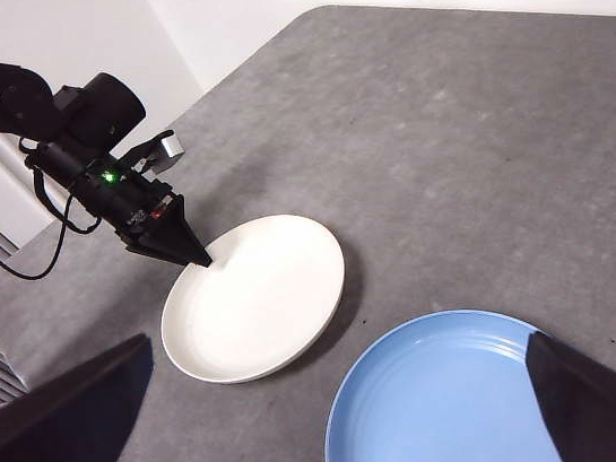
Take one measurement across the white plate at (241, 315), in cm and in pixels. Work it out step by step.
Real size ≈ 19.5 cm
Opposite edges: (183, 370), (326, 228)
Size in pixels = sqrt((326 - 183)^2 + (370 - 228)^2) = 202 px
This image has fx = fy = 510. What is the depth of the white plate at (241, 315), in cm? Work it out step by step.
Distance = focal length * real size / size in pixels = 510 * 19.5 / 202 = 49.2 cm
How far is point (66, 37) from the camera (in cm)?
125.2
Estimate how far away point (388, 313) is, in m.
0.468
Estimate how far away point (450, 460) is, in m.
0.367
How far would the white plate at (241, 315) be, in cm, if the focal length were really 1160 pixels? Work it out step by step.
Distance = focal length * real size / size in pixels = 1160 * 19.5 / 202 = 112.0 cm
